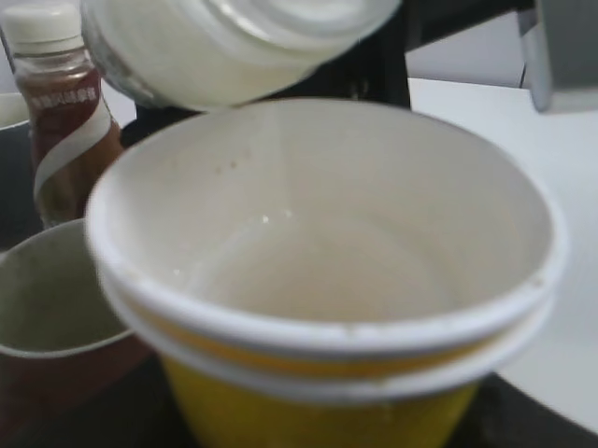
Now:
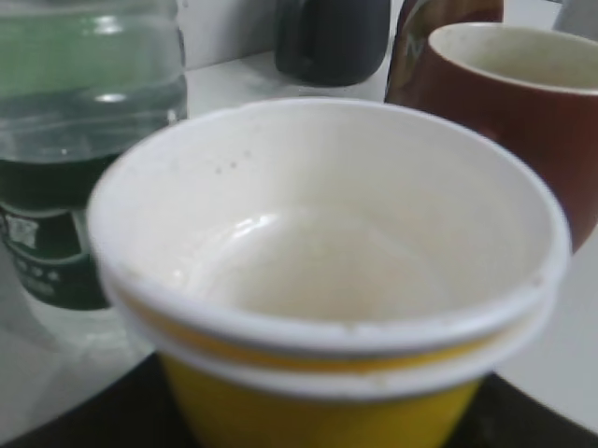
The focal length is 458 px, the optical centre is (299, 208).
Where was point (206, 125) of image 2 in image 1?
moved
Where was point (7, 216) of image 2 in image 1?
out of view
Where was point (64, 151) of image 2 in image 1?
out of view
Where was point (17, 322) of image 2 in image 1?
out of view
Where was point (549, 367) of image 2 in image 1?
out of view
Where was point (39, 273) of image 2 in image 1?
out of view
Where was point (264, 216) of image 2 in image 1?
moved
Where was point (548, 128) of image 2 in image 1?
[75, 386]
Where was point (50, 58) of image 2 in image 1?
out of view
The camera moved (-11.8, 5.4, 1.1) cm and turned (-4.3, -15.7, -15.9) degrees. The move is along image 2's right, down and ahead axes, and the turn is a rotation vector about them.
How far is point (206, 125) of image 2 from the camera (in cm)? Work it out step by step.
Same point in image 1: it moved, so can't triangulate
Depth ~ 9.0 cm
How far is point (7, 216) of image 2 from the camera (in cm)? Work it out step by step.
Same point in image 1: out of view, so can't triangulate
Depth ~ 11.9 cm
